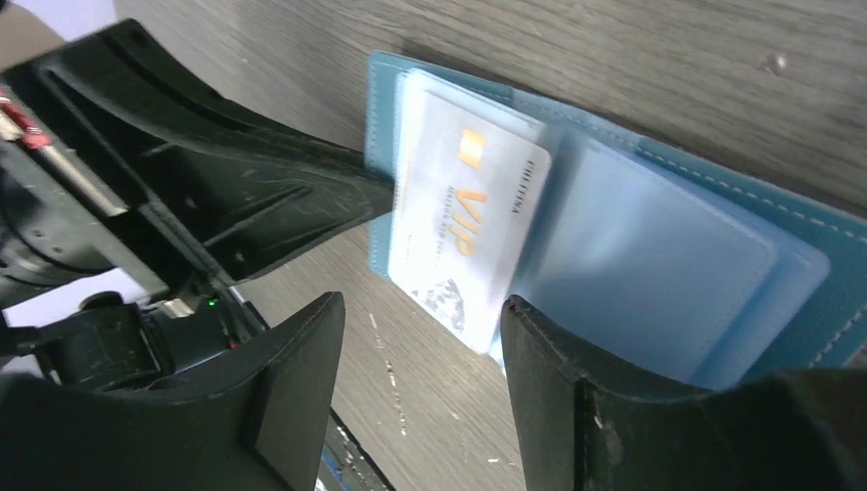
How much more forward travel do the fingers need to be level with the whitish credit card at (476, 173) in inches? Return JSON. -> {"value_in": 1.1}
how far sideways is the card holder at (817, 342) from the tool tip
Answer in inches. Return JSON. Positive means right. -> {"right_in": 3.5}
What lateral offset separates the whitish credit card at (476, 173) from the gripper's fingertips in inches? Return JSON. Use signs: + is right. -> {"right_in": 0.7}
